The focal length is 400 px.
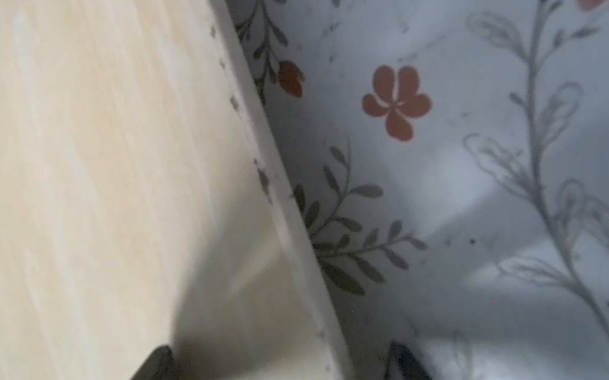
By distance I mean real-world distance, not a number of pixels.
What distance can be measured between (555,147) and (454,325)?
45 mm

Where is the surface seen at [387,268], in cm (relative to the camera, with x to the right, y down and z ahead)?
(2.1, 1.8, 10.6)

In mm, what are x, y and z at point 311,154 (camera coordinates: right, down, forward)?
(2, -10, 109)

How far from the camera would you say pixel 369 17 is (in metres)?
0.09

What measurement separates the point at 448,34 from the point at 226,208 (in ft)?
0.19

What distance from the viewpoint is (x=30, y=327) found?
0.11 meters

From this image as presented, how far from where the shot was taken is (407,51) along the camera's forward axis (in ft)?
0.29

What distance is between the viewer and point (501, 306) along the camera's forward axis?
94mm

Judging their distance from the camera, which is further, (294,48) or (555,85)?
(294,48)

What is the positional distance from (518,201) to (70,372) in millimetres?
120

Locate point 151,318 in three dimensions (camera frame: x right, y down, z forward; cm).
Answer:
(-3.7, 2.8, 9.6)

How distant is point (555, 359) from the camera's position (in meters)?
0.09

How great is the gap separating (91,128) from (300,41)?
5.6cm

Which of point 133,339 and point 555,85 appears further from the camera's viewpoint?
point 133,339

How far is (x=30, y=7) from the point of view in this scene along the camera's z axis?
9.2 centimetres

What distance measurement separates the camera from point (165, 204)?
0.09m

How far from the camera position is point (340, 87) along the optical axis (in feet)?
0.33

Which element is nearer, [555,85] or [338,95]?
[555,85]

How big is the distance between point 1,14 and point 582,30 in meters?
0.13

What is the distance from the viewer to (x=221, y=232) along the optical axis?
0.09 meters
